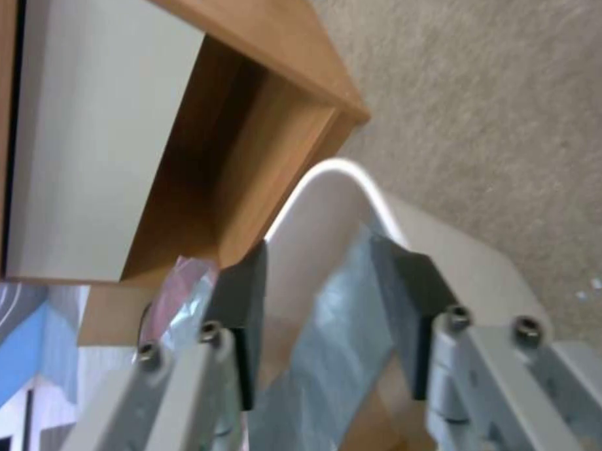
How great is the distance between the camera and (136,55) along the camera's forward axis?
0.341 m

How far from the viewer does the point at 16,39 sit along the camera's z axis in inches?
11.05

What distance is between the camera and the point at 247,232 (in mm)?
656

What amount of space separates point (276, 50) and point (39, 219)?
0.352 meters

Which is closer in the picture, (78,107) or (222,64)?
(78,107)

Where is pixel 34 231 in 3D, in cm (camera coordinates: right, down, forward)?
(-35.5, 0.6, 41.9)

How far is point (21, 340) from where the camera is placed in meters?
3.815

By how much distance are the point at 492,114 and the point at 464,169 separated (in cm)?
5.8

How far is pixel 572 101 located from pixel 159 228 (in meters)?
0.663

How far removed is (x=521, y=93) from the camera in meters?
0.375

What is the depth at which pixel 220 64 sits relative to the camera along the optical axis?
0.705m

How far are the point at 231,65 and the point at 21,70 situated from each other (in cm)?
45.9

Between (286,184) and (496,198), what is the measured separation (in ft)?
1.069

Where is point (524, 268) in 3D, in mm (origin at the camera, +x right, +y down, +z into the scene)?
(247, 36, 352)

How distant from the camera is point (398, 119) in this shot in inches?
19.65

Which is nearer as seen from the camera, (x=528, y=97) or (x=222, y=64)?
(x=528, y=97)

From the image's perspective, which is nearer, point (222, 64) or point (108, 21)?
point (108, 21)

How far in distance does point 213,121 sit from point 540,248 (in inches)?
26.84

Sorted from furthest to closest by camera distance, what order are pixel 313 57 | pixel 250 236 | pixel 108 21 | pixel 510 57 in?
pixel 250 236 > pixel 313 57 > pixel 510 57 > pixel 108 21

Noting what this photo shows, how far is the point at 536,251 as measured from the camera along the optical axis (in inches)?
13.58

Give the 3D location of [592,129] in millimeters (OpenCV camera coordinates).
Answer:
(293, -72, 322)

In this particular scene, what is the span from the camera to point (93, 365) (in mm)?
1811

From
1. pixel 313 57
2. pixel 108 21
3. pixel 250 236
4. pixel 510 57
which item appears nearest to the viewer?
pixel 108 21
